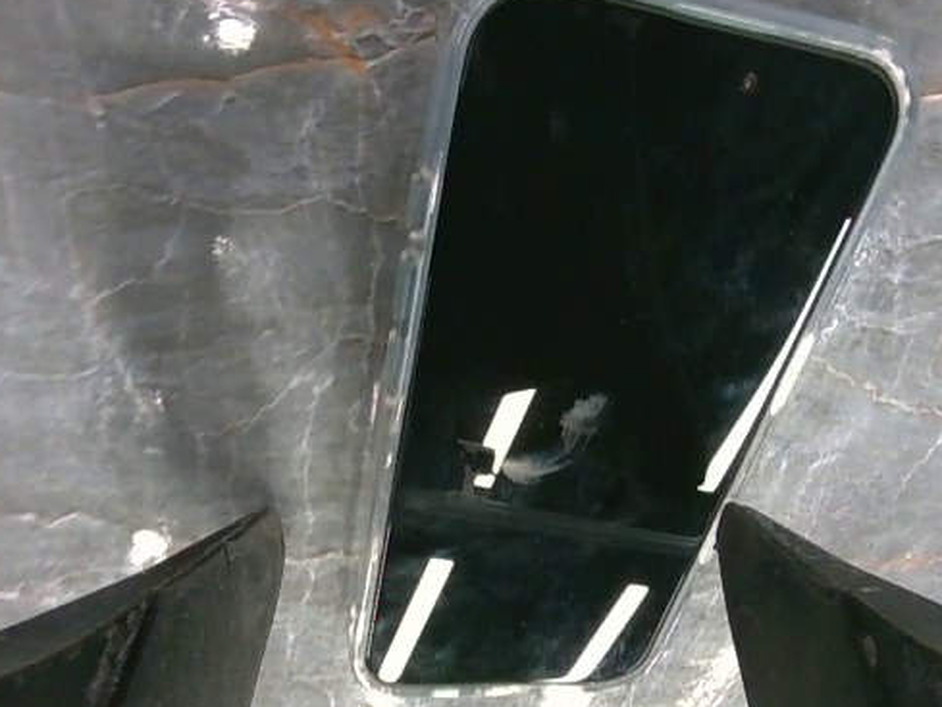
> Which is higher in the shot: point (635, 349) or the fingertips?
Point (635, 349)
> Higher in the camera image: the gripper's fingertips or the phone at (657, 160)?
The phone at (657, 160)
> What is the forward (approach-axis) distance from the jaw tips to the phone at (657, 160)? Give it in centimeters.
2.5cm
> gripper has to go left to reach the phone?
No
